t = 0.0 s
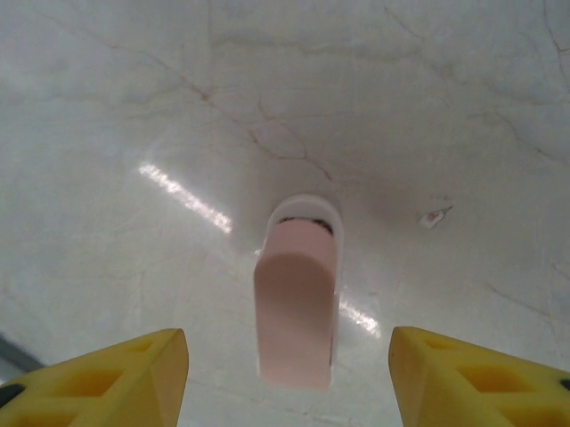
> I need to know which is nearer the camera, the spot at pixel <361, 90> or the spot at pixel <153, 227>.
the spot at pixel <361, 90>
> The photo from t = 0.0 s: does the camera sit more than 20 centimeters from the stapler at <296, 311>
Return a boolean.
False
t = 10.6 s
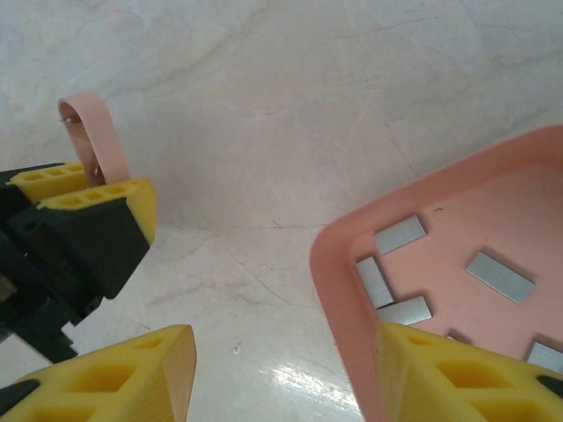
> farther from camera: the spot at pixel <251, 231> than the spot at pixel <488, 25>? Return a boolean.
True
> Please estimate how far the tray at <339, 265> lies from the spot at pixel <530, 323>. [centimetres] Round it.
Just about 9 centimeters.
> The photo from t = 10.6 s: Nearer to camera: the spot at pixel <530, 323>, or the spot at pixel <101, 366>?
Closer: the spot at pixel <101, 366>
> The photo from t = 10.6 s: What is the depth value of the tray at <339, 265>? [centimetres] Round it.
19 centimeters, roughly.
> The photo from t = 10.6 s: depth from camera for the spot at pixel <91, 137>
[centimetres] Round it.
Somewhere near 18 centimeters.
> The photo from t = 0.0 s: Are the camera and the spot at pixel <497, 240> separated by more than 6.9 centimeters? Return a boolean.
True
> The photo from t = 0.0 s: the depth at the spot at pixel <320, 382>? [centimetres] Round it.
That's 11 centimeters.
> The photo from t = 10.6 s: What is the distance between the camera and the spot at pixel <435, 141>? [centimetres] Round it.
Estimated at 19 centimeters.
